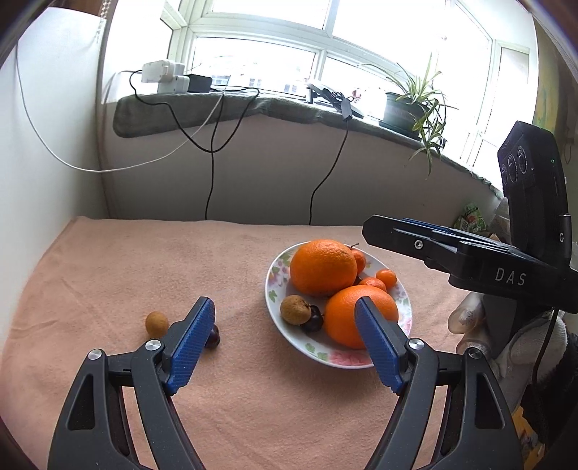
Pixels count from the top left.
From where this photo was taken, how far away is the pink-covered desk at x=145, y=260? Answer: about 24.8cm
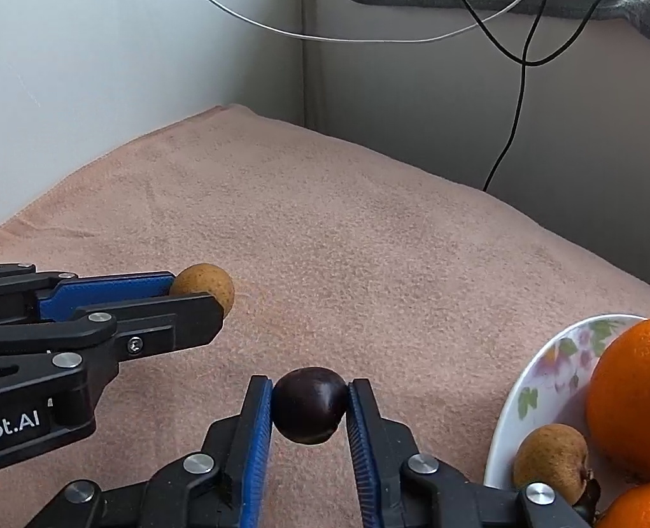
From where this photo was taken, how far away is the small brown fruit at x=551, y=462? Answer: about 9.2cm
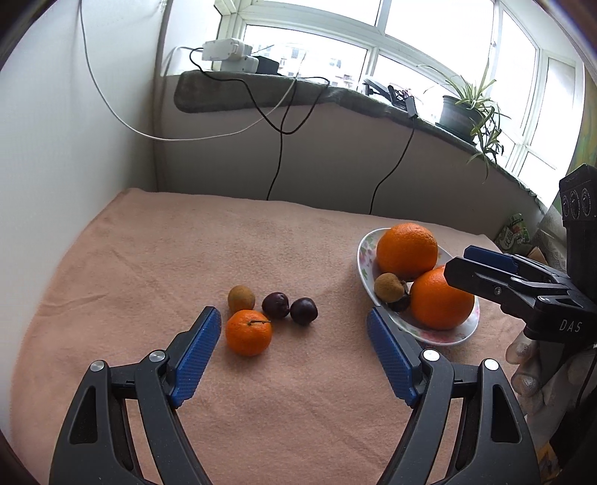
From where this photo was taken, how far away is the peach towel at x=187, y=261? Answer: about 22.7cm
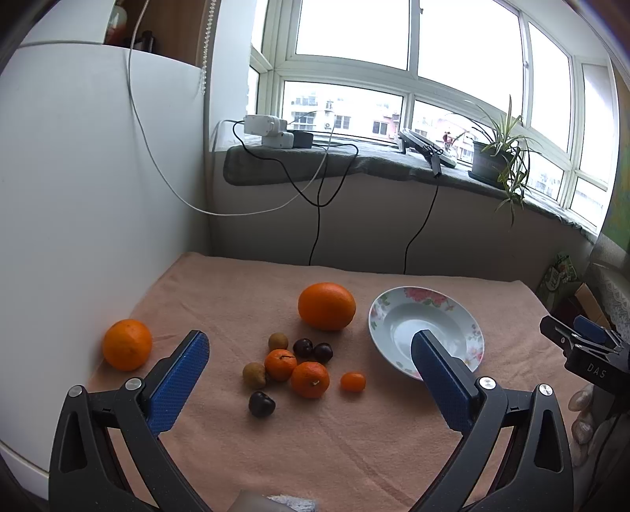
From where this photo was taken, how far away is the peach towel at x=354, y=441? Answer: about 18.7cm
